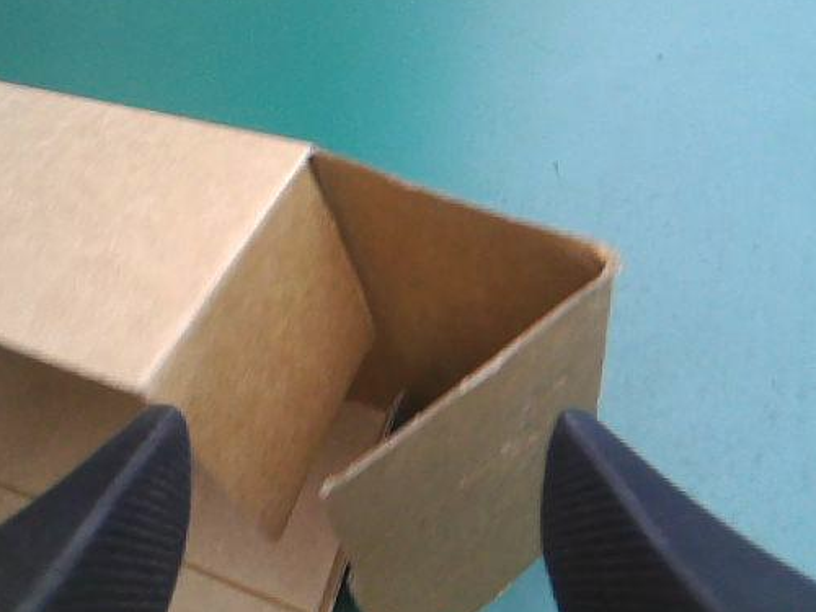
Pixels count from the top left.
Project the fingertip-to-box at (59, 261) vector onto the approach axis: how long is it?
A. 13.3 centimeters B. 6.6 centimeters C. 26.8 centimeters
A. 13.3 centimeters
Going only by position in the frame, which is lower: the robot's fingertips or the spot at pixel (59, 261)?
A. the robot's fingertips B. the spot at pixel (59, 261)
A. the robot's fingertips
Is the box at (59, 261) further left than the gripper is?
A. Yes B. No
A. Yes
